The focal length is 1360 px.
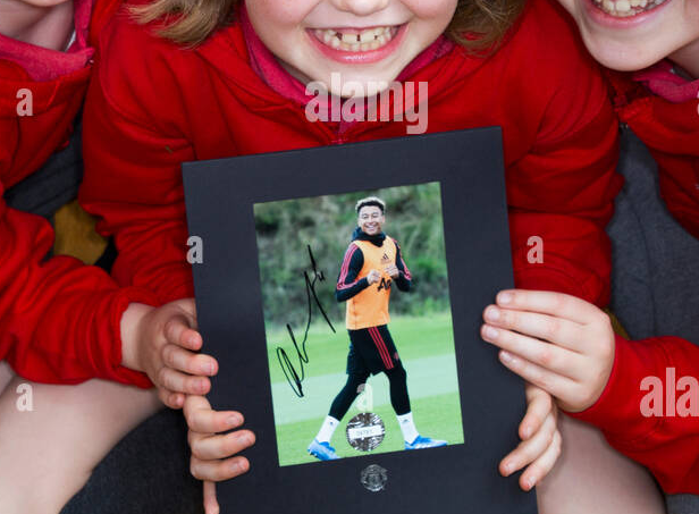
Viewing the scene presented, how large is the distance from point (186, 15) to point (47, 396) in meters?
0.42

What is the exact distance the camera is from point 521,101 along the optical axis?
123 cm

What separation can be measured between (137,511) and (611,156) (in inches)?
22.4

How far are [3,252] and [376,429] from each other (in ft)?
1.28

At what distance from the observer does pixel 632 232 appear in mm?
1410

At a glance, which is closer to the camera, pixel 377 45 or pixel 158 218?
pixel 377 45

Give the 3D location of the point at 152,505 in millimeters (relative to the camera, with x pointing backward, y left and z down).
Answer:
(-1334, 189, 238)

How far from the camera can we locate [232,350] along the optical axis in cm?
119

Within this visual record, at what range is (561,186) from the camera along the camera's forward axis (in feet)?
4.25

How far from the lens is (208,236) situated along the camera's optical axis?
116 cm

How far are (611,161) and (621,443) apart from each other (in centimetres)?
27

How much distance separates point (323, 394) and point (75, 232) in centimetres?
44

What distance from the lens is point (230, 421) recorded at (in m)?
1.20

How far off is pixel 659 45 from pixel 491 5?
0.14 meters

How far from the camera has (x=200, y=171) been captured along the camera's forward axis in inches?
45.3

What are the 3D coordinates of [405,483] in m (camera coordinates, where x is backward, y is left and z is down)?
(-1.22, -0.05, 0.20)

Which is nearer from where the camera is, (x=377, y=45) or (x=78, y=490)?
(x=377, y=45)

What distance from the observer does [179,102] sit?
123 cm

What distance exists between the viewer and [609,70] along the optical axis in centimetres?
126

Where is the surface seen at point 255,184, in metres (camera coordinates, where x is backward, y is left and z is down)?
(-1.16, 0.08, -0.06)

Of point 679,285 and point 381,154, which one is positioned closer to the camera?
point 381,154
